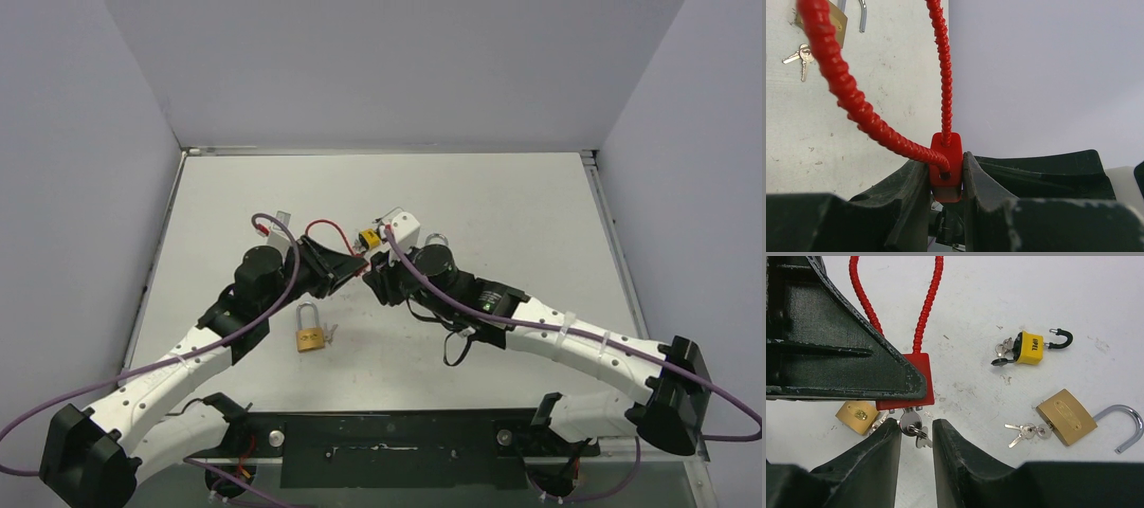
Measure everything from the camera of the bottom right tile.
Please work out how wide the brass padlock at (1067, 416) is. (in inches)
2.6 in
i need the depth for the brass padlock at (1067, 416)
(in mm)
342 mm
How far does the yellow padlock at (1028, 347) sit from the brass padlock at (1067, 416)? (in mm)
113 mm
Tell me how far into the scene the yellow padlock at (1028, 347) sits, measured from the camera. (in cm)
37.0 cm
